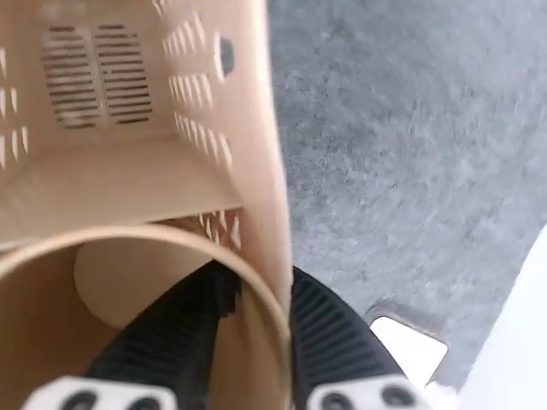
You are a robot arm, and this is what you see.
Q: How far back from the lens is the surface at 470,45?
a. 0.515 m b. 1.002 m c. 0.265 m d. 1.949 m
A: c
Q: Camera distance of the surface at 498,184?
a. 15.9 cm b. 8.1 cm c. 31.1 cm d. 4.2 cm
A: c
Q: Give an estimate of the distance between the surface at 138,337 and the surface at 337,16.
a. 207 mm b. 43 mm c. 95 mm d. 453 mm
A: a
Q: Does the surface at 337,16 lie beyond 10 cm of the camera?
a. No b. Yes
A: b
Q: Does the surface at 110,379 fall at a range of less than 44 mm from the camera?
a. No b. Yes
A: a
